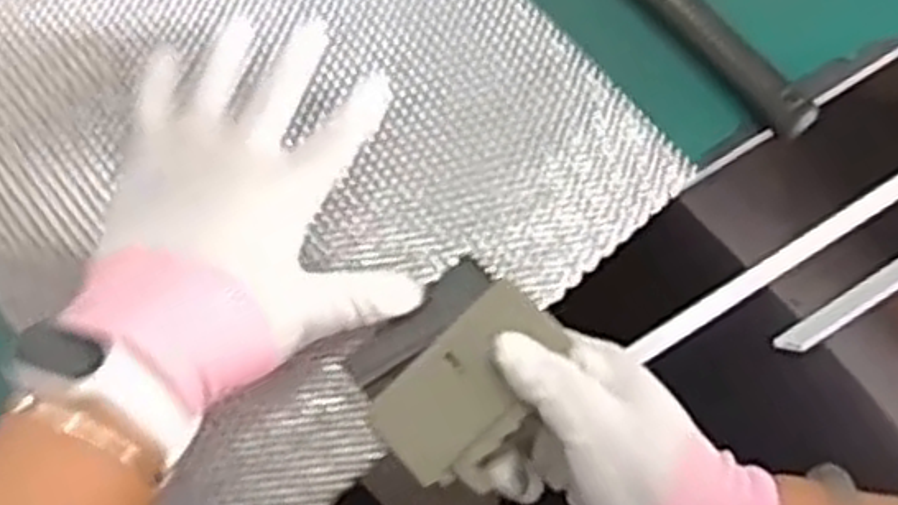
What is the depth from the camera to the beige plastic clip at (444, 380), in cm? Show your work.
Edge pixels: (472, 260), (473, 491)
Physical span across the line of sight: about 9.8 cm
Span in the image = sqrt((473 - 472)^2 + (491 - 260)^2) = 231 px
Focal length: about 1080 px
Distance from the camera = focal length * physical span / span in the image = 1080 * 9.8 / 231 = 45.8 cm
